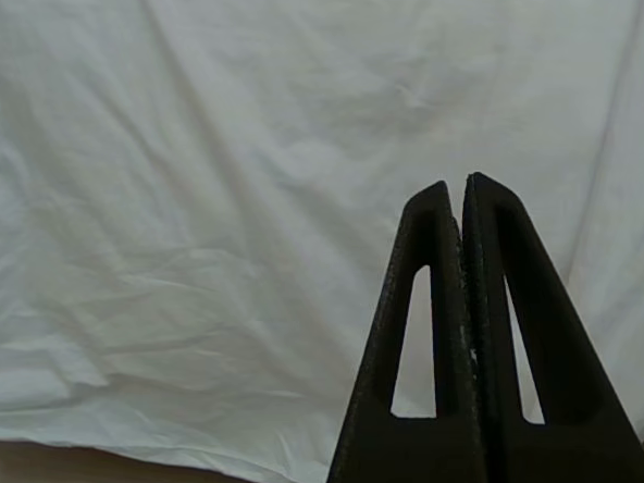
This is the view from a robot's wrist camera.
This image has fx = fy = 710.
* **the spot at pixel 398,54 z-depth:** 461 mm
* **additional distance the spot at pixel 120,461 beyond the spot at pixel 581,93:** 373 mm
* **the spot at pixel 574,243 camera depth:** 440 mm
